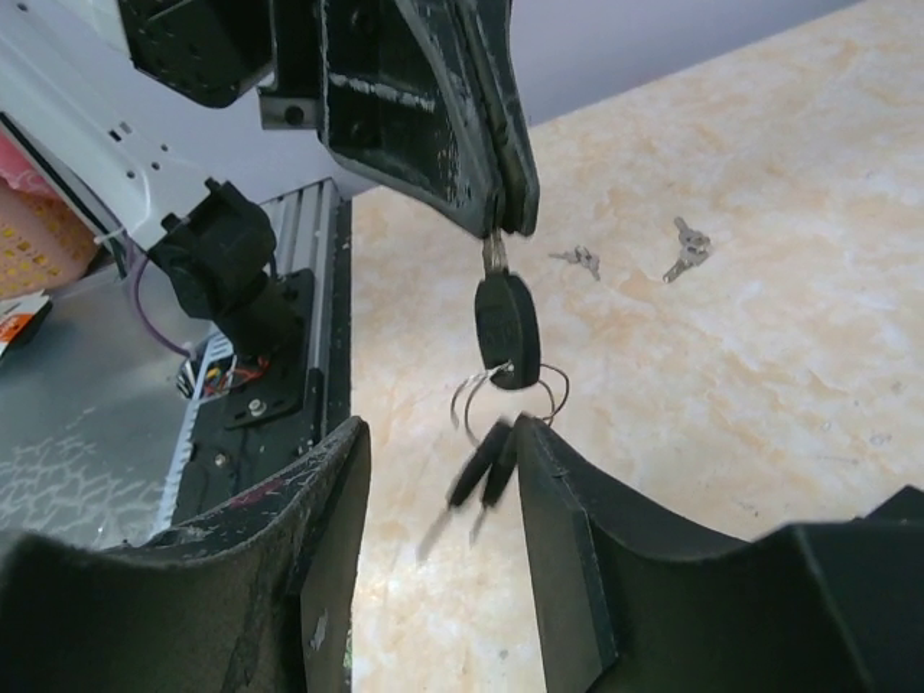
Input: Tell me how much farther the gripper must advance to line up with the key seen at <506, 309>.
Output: 1.0 cm in the pointing direction.
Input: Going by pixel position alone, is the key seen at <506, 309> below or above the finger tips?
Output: The key seen at <506, 309> appears above the finger tips in the picture.
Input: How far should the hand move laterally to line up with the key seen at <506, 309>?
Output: That's 1.4 cm right.
